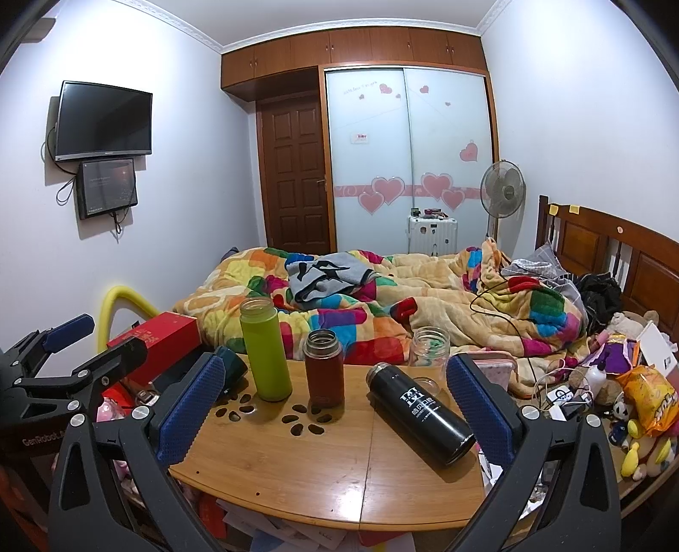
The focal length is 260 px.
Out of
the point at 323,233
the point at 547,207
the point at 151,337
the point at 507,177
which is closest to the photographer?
the point at 151,337

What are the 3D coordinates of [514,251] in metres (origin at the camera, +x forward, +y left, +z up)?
(1.849, -1.463, 0.215)

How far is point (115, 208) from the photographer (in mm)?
1010

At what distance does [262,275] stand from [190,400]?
1187 millimetres

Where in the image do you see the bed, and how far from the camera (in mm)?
(446, 280), 1070 mm

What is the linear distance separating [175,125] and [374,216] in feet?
6.17

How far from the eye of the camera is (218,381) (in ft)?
0.33

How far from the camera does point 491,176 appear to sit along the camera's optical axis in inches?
60.84

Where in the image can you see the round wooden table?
(296,468)

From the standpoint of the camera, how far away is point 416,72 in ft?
5.83

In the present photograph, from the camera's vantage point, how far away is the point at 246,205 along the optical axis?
2803mm

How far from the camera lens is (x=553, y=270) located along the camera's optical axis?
2.392 ft

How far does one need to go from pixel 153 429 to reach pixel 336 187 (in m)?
2.40

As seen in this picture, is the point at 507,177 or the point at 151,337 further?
the point at 507,177

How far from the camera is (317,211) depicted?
2.97 meters

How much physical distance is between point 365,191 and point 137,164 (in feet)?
6.08

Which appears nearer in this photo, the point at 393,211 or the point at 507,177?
the point at 507,177

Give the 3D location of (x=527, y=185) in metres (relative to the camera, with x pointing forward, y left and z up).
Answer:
(1.527, -1.419, 0.692)

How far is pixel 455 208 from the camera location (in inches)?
85.56
